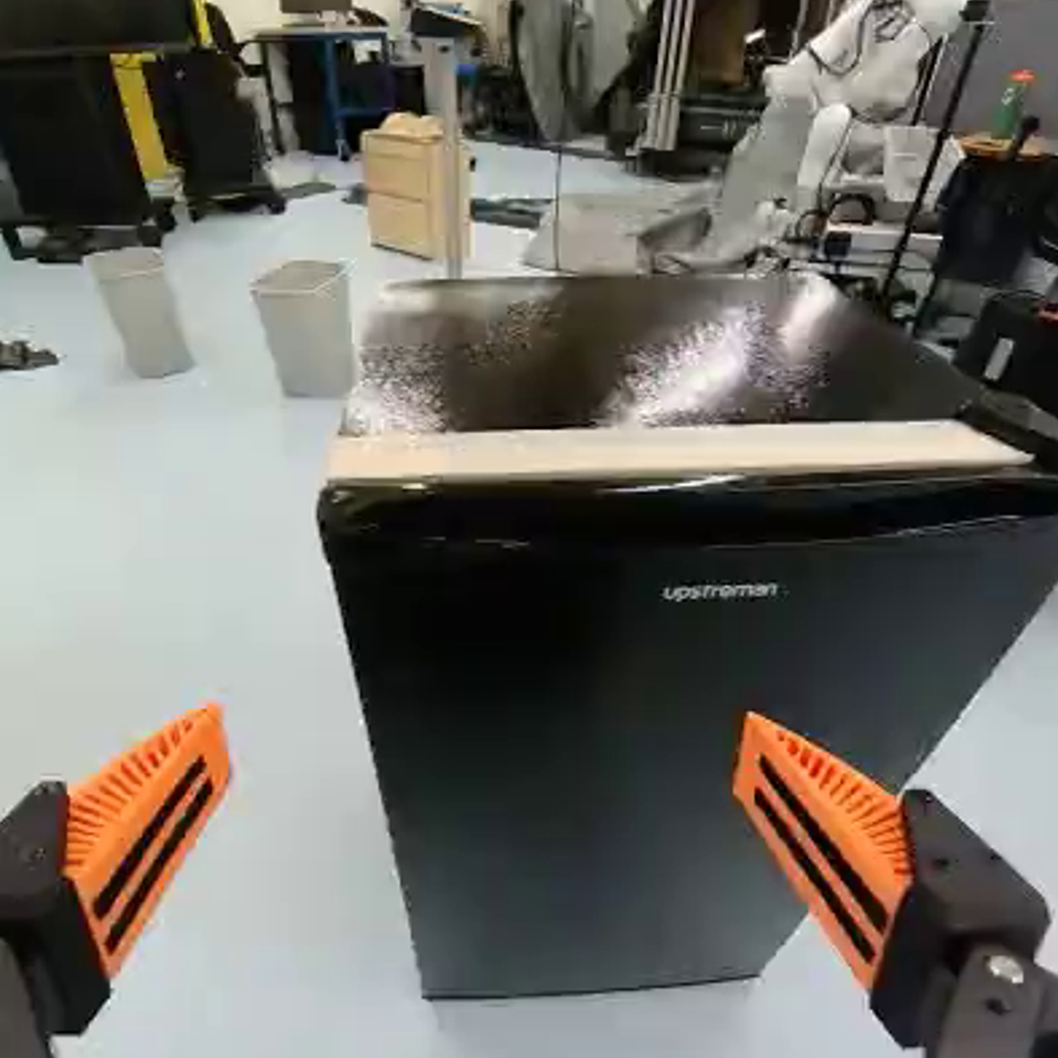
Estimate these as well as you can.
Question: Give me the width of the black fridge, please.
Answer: ~46.3 cm

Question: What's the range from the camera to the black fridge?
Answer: ~37.5 cm

